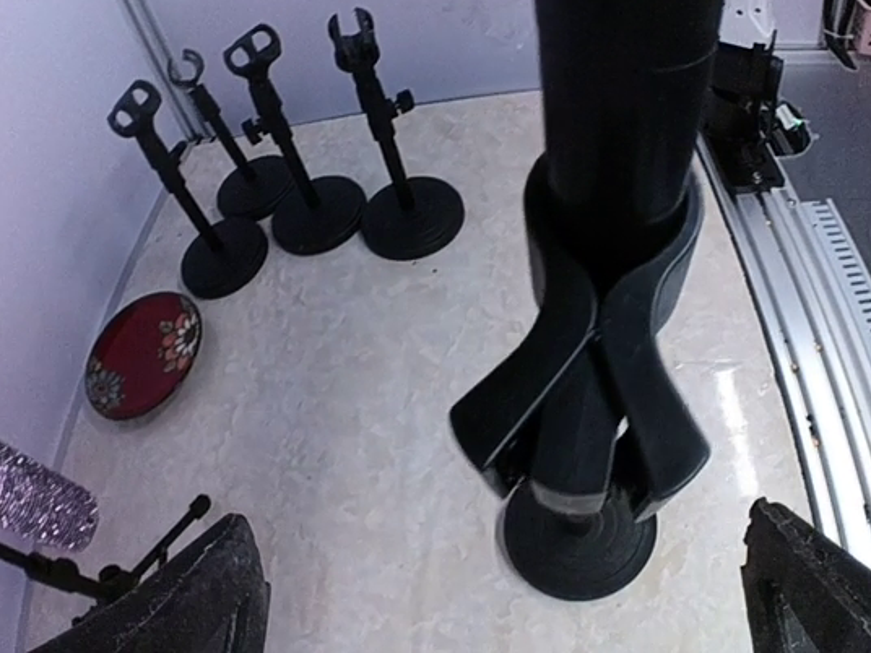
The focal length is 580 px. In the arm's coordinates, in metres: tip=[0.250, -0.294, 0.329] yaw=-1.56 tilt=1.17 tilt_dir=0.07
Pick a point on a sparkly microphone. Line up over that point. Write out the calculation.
Sparkly microphone: at (23, 497)
Where the gripper would land: (568, 639)
Gap right in the image ~ -0.220 m
Gap up in the image ~ 0.017 m
Image right, in the arm's axes = (cos(yaw), sin(yaw)) = (cos(-1.56), sin(-1.56)) = (0.011, -1.000)
Image up, in the arm's axes = (-sin(yaw), cos(yaw)) = (1.000, 0.011)
Move = gap right * image right + gap up * image up = -0.220 * (0.011, -1.000) + 0.017 * (1.000, 0.011) = (0.015, 0.220) m
Target = tip + move = (0.250, -0.294) + (0.015, 0.220) = (0.265, -0.074) m
Length of the move = sqrt(0.015**2 + 0.220**2) = 0.221 m
Already lined up (within 0.02 m)? 0.221 >= 0.02, so no
